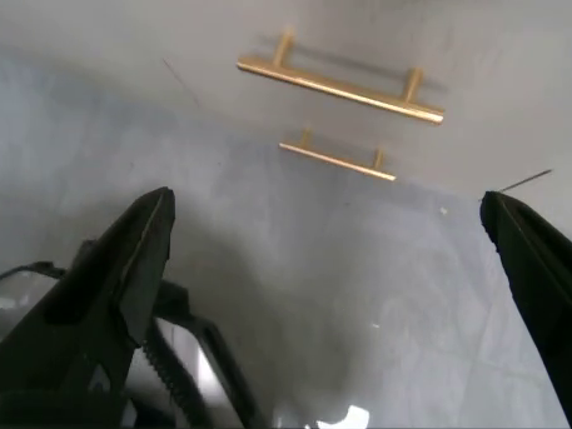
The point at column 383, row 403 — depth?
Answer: The point at column 383, row 403 appears at a camera distance of 25.6 in.
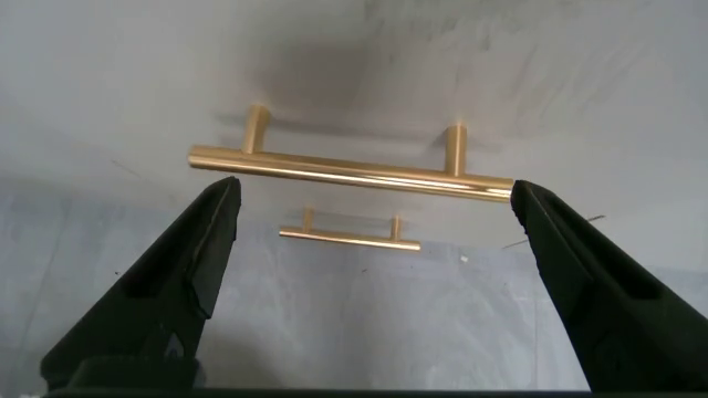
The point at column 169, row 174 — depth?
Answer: The point at column 169, row 174 appears at a camera distance of 13.2 in.
